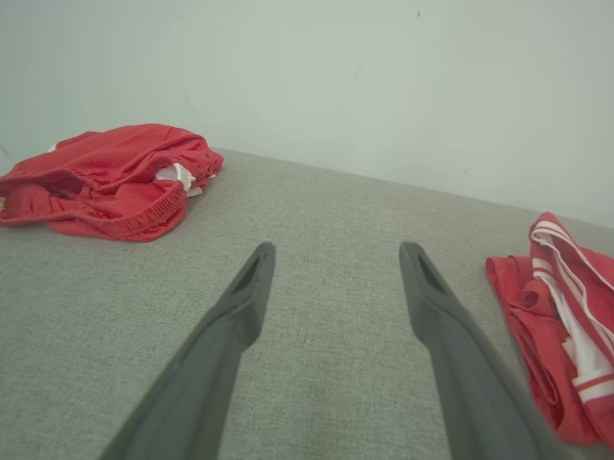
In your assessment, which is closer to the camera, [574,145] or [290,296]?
[290,296]

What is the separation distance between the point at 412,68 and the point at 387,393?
0.554 meters

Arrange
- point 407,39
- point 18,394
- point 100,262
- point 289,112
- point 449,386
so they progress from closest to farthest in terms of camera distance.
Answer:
point 449,386
point 18,394
point 100,262
point 407,39
point 289,112

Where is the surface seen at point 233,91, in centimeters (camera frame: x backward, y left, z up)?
(-61.6, 13.9, 26.6)

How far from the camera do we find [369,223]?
1.066ft

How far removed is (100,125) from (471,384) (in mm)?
825

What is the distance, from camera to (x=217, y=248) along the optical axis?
0.270m

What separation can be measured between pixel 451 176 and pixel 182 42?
57.8cm

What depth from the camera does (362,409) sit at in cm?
17.3

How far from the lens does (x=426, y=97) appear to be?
1.854 ft

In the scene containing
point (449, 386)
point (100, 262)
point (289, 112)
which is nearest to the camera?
point (449, 386)

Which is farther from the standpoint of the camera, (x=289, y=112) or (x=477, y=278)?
(x=289, y=112)

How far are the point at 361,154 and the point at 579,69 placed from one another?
41.5 cm

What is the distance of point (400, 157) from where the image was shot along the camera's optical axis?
0.624m

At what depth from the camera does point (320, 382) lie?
0.184m

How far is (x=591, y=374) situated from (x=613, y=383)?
0.012m

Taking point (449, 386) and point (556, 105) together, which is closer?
point (449, 386)

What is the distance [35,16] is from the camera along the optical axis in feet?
1.979

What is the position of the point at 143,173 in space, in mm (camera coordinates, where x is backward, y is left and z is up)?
(-295, 147, 51)

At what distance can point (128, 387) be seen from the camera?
0.175 m

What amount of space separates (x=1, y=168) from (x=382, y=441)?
102.5cm

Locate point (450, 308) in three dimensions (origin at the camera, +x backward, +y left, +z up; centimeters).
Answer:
(-7.3, -3.6, -2.0)

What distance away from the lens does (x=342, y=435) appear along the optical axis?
163 millimetres
